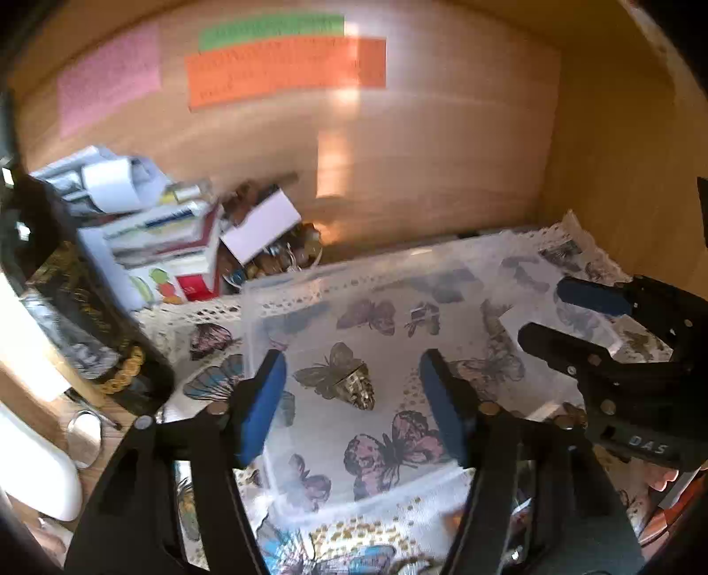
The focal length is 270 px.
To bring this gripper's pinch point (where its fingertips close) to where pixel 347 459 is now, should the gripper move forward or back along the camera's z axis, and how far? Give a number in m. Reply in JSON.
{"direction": "forward", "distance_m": 0.026}

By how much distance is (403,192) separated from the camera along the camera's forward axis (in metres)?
0.331

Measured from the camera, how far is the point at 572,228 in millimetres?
323

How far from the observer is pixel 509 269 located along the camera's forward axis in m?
0.308

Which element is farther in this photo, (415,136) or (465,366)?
(415,136)

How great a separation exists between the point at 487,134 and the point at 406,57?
158 millimetres

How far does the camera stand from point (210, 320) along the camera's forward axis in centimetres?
22.0

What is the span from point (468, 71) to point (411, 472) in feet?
1.351

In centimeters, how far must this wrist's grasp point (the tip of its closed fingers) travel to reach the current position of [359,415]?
7.9

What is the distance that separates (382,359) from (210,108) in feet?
0.958

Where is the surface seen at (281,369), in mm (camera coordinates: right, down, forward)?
(-30, 35, 106)

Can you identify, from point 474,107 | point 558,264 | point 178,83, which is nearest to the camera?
point 178,83

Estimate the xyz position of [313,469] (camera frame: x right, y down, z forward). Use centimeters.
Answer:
(-2.7, 12.3, 15.0)

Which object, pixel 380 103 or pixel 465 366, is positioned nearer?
pixel 465 366

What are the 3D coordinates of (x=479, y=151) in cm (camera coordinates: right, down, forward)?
(17.4, -18.7, 31.6)

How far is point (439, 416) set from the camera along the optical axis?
3.34 inches

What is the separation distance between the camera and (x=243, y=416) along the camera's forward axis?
0.069m

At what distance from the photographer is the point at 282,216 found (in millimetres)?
232

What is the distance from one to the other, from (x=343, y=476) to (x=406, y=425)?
59 millimetres

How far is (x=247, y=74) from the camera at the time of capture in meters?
0.189

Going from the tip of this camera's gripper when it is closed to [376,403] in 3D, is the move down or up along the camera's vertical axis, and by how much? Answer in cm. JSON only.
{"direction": "down", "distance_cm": 5.3}

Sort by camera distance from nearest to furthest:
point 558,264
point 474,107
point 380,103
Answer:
point 380,103 → point 474,107 → point 558,264

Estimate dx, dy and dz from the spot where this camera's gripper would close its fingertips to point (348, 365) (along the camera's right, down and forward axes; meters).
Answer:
(-0.004, 0.030, 0.086)

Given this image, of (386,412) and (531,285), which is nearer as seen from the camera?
(386,412)

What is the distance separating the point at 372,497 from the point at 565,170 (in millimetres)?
500

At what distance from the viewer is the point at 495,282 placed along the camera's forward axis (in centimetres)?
29.1

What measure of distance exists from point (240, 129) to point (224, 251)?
0.127 metres
